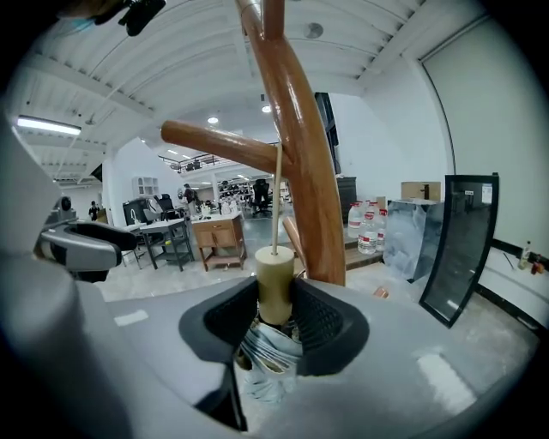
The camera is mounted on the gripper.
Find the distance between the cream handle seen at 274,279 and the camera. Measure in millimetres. Maybe 93 millimetres.
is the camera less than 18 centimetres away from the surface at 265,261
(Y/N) Y
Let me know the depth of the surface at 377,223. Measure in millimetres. It's about 1363 millimetres away.
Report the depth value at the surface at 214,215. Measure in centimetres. About 176.1 centimetres from the camera.
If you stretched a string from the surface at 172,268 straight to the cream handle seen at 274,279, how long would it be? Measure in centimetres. It's about 254.6 centimetres.
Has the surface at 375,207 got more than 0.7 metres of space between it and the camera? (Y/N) Y
